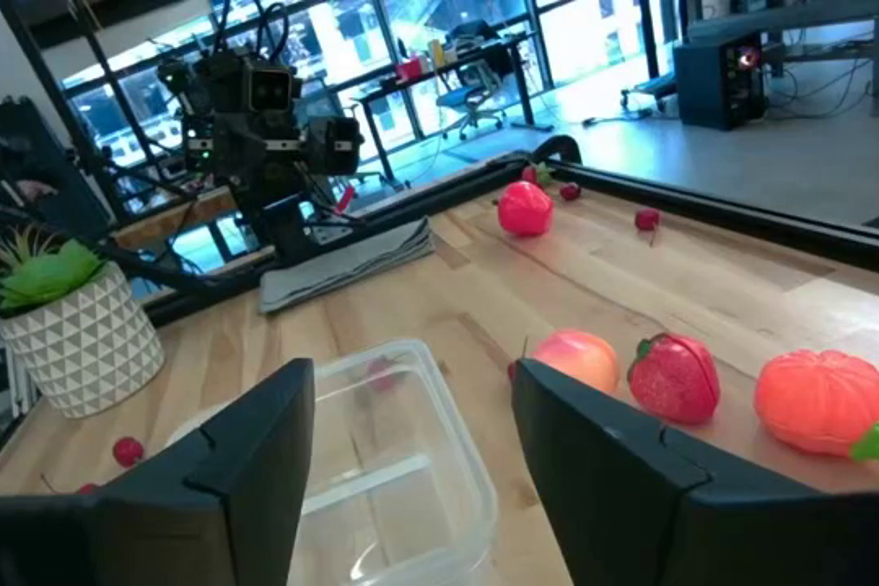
Q: What left-right and up-down translation of the end effector aligns it with the red berry located at 127,450, leaving depth alone, in cm? Answer in a sentence.
A: Translate 21.9 centimeters left and 22.1 centimeters down.
Q: How far apart are the fingertips and the red strawberry located at 674,380, in cm? Tell me briefly.
A: Around 22.7 centimeters to the red strawberry located at 674,380.
